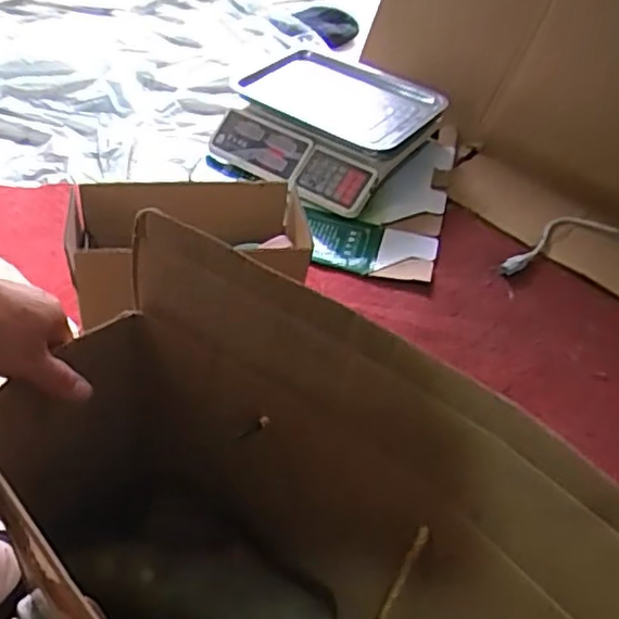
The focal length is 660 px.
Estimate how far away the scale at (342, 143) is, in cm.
127.3
